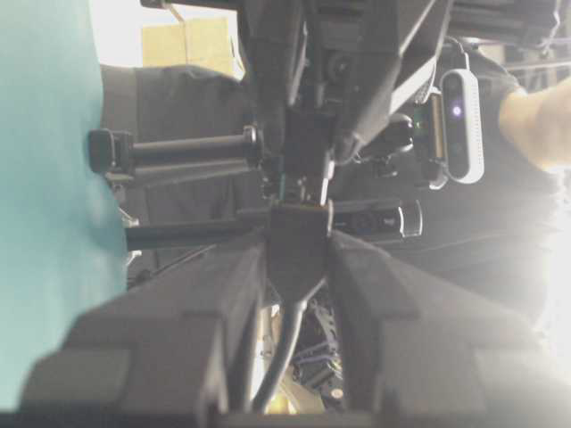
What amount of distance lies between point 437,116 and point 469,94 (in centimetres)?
2.9

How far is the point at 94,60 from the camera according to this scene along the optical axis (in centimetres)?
47.2

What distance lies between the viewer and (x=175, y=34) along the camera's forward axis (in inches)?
122.91

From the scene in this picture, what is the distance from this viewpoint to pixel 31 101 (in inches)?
14.07

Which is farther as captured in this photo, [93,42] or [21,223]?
[93,42]

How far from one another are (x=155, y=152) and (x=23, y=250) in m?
0.195

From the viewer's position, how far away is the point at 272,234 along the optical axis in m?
0.160

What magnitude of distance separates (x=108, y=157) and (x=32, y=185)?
0.109 metres

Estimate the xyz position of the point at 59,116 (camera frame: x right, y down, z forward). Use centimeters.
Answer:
(-15.2, -6.6, 39.8)

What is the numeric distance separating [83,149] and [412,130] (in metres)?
0.267

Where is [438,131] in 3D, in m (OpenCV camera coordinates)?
(0.130, -0.063, 0.453)

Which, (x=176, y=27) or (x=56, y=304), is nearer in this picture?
(x=56, y=304)

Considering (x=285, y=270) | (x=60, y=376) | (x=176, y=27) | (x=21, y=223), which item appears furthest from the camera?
(x=176, y=27)

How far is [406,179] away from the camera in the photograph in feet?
1.592

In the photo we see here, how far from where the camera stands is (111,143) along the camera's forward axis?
1.506 feet

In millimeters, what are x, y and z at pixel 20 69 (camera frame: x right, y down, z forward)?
(-156, -86, 345)

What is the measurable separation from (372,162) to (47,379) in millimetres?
464

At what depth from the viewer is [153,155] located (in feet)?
1.668

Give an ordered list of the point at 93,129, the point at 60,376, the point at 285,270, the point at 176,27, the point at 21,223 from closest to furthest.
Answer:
the point at 60,376
the point at 285,270
the point at 21,223
the point at 93,129
the point at 176,27

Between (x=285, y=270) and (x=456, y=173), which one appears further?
(x=456, y=173)

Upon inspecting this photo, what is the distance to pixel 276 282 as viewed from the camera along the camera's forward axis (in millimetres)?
162

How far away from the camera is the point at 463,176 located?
449 millimetres

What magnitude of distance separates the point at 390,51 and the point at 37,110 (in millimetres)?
266
